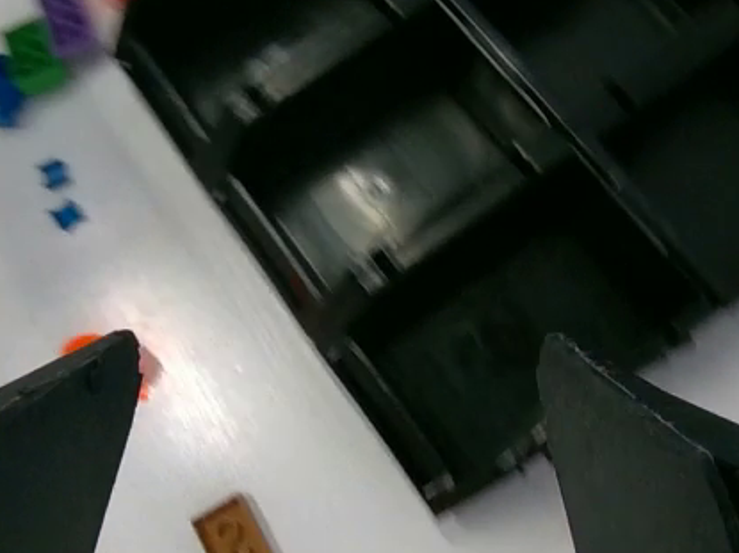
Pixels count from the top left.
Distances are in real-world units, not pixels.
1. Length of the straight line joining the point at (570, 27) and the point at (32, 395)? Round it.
Around 44 cm.
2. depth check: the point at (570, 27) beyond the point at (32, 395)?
yes
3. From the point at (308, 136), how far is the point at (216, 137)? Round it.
About 6 cm apart.
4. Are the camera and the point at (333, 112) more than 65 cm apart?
no
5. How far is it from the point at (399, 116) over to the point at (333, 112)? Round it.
Around 5 cm.
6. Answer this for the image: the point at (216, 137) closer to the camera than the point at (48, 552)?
no
